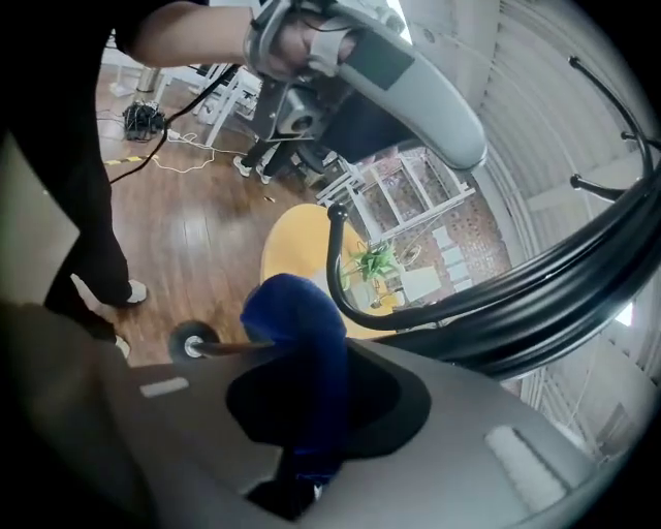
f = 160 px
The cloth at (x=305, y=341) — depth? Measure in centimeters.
10 cm
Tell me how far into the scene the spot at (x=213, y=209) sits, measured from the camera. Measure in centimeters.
103 cm
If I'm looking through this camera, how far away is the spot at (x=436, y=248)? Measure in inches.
90 in
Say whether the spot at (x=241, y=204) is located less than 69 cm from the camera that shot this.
nope
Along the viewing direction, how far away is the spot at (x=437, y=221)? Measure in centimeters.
222 cm
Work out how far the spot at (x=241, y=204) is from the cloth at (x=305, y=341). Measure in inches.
61 in
